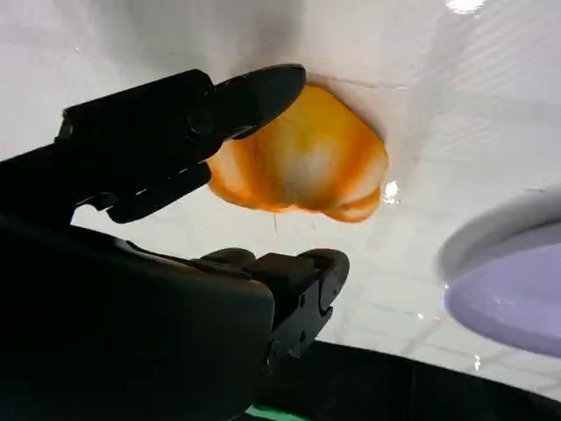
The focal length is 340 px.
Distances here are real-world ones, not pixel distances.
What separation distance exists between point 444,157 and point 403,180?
0.031 m

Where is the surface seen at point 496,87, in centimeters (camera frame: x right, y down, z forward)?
(10.9, -6.2, 17.1)

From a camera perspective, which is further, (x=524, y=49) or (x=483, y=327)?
(x=483, y=327)

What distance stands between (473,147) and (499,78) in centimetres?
4.3

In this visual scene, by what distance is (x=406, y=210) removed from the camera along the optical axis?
24.9 cm

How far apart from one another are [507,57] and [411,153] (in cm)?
7.1

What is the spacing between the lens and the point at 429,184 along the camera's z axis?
229 millimetres

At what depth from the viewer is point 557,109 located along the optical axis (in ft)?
0.558

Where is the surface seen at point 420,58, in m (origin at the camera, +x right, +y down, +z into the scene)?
(0.071, -0.077, 0.172)

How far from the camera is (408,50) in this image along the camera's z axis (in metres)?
0.170

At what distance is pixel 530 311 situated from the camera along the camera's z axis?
303 millimetres

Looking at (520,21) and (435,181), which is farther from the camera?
(435,181)

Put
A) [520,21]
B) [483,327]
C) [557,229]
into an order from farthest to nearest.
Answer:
[483,327], [557,229], [520,21]

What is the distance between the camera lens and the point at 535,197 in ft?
0.682

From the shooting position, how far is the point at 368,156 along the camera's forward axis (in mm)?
185

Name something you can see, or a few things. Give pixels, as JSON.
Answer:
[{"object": "orange-and-white bread", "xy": [307, 158]}, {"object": "lavender plate", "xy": [508, 281]}]

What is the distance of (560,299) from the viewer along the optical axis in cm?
28.5

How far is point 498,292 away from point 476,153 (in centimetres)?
16.2
